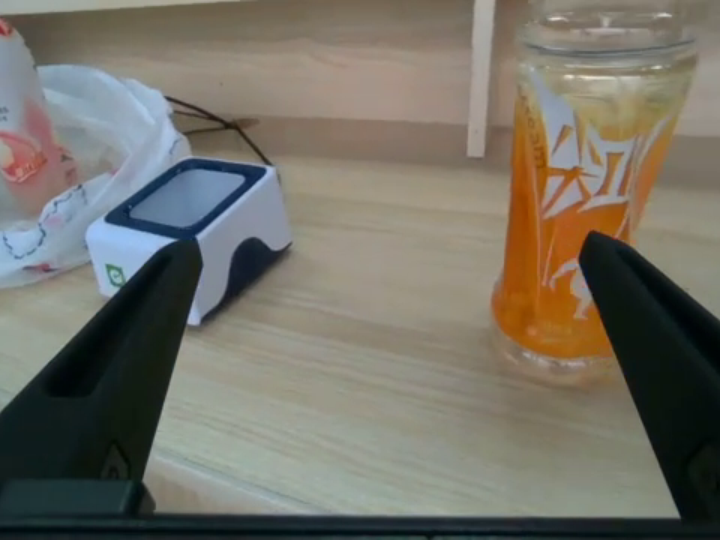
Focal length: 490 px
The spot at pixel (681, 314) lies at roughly 9 cm from the camera.
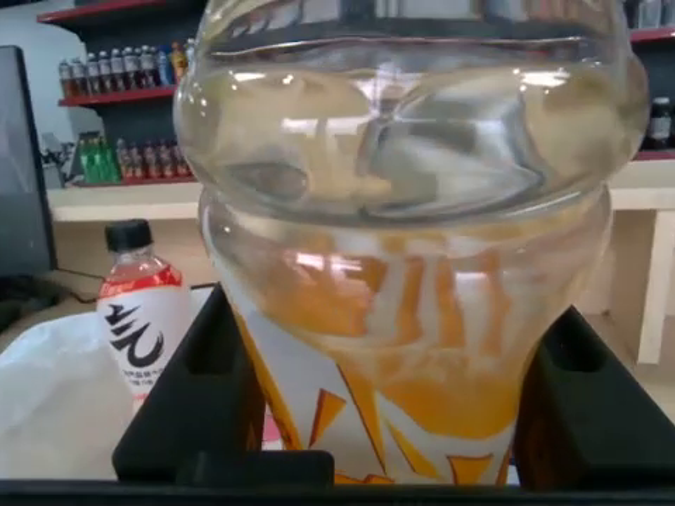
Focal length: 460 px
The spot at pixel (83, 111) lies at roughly 234 cm from the camera.
